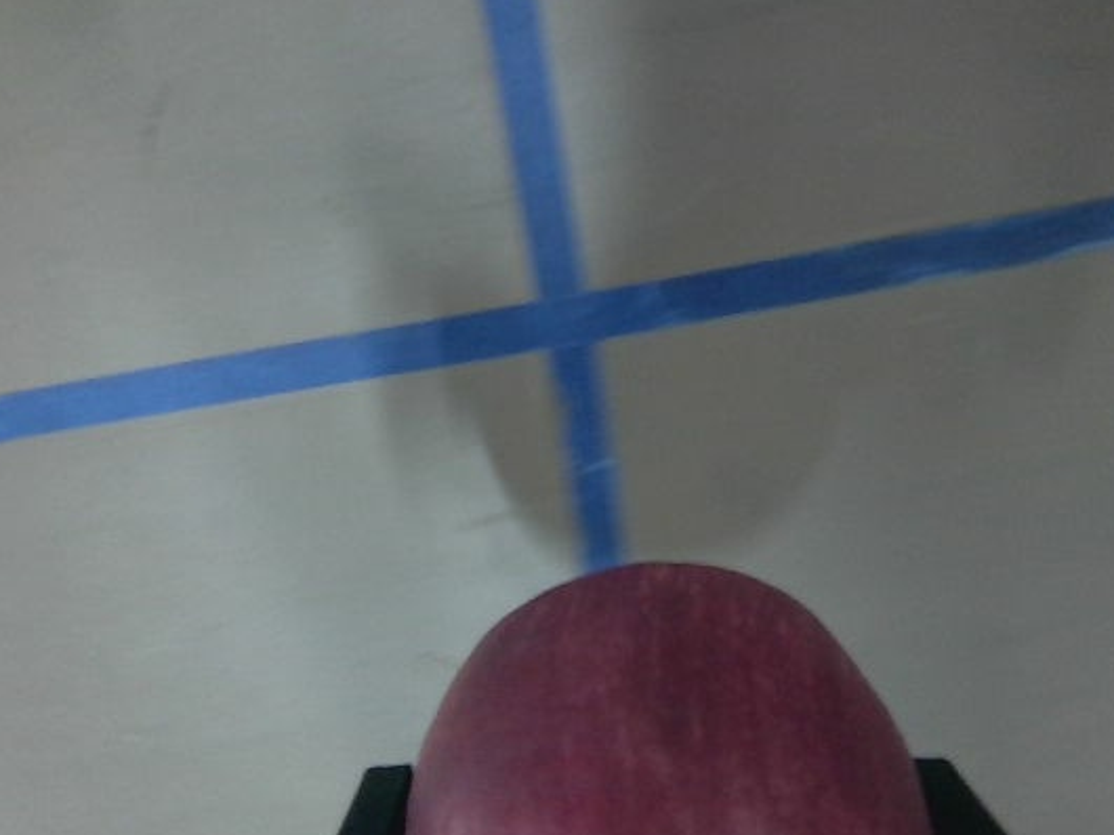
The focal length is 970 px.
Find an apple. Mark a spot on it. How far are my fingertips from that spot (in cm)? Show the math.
Where the fingertips would meet: pixel (653, 799), depth ≈ 16.0 cm
Apple: pixel (663, 766), depth ≈ 12.6 cm
Forward = object depth - fingertip depth = 12.6 - 16.0 = -3.4 cm
Right of the fingertips ≈ -0.1 cm
Down from the fingertips ≈ -1.6 cm
Distance = √(forward² + right² + down²) = √((-3.4)² + (-0.1)² + (-1.6)²) = 3.8 cm
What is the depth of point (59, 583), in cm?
21.7
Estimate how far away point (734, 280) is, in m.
0.190
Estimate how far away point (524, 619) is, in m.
0.156
